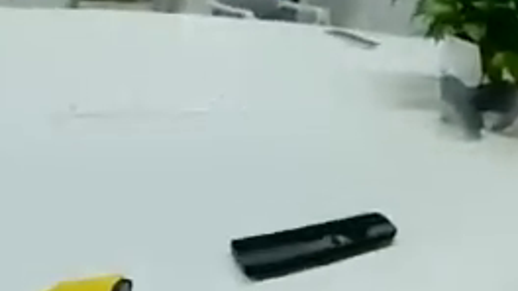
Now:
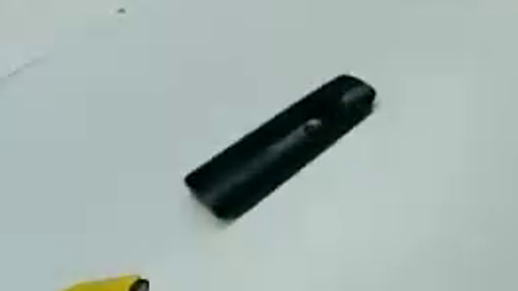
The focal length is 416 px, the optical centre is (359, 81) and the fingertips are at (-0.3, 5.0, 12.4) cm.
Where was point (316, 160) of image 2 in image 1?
[336, 264]
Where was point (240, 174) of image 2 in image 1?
[273, 253]
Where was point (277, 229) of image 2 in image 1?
out of view
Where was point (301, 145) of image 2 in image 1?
[327, 251]
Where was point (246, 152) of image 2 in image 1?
[281, 240]
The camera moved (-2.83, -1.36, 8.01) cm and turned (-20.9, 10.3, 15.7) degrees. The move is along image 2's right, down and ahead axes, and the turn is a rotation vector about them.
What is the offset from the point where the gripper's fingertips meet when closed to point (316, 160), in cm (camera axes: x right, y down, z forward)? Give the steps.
In image 1: (336, 264)
Lens distortion: too large to triangulate
Depth ≈ 26.8 cm
Right of the camera = (x - centre x) * depth / focal length = (316 - 359) * 26.8 / 416 = -2.8 cm
Down from the camera = (y - centre y) * depth / focal length = (160 - 81) * 26.8 / 416 = 5.1 cm
Offset = (right, down, depth) - fingertips = (-2.8, 5.1, 26.8) - (-0.3, 5.0, 12.4) = (-2.5, 0.1, 14.4) cm
Would closing now pinch that exact spot? no
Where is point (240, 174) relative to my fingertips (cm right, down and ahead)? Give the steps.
In image 1: (273, 253)
Lens distortion: too large to triangulate
Depth ≈ 24.1 cm
Right of the camera ≈ -7.2 cm
Down from the camera ≈ 5.6 cm
Offset = (right, down, depth) - fingertips = (-7.2, 5.6, 24.1) - (-0.3, 5.0, 12.4) = (-6.9, 0.6, 11.7) cm
Would closing now pinch that exact spot? no
